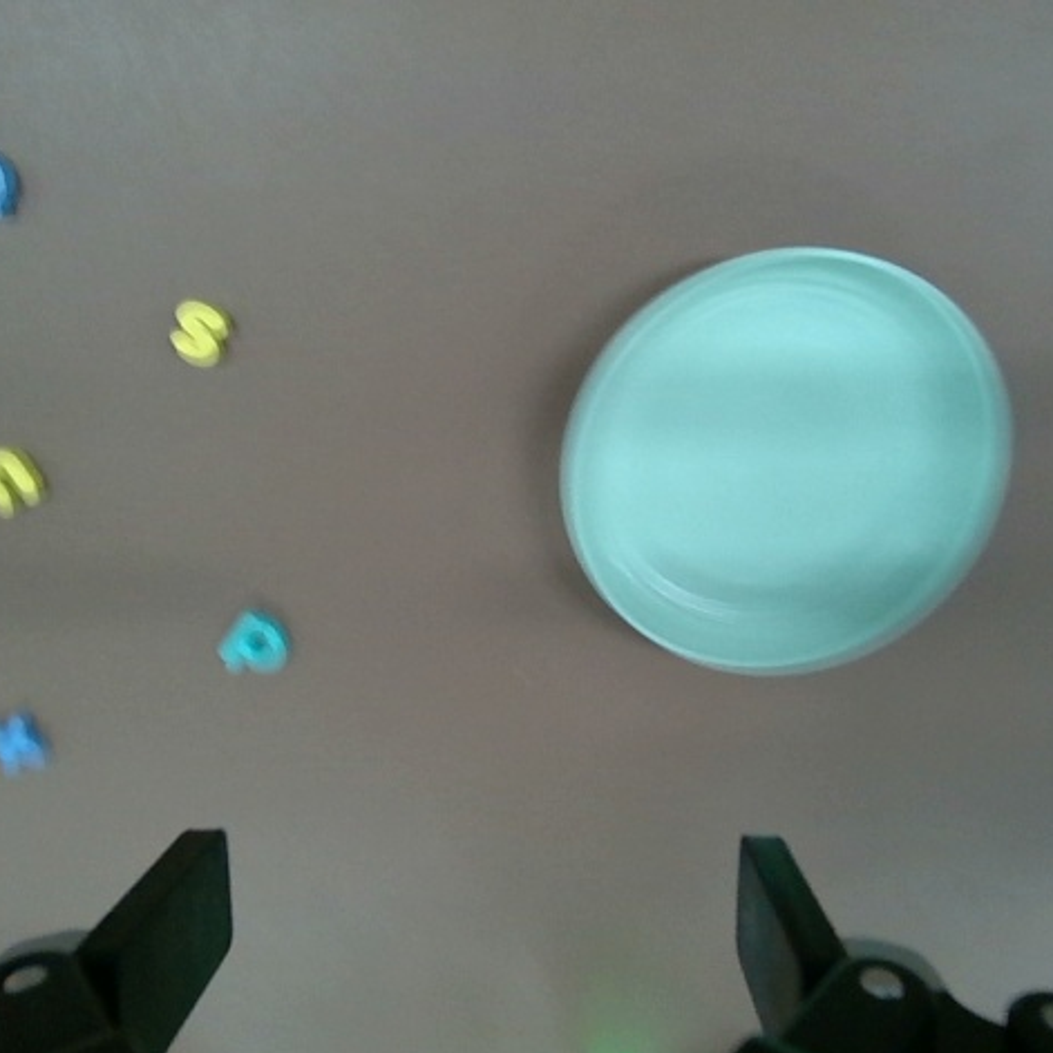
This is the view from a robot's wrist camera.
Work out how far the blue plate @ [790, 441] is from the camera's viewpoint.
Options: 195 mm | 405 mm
405 mm

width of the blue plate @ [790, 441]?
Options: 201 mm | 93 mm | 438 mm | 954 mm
201 mm

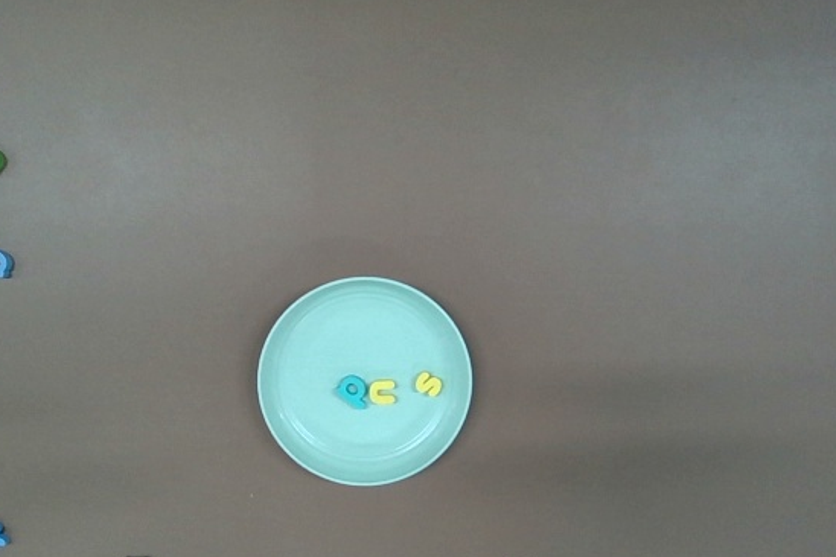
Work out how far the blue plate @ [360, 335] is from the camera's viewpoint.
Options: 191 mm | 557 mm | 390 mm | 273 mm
557 mm

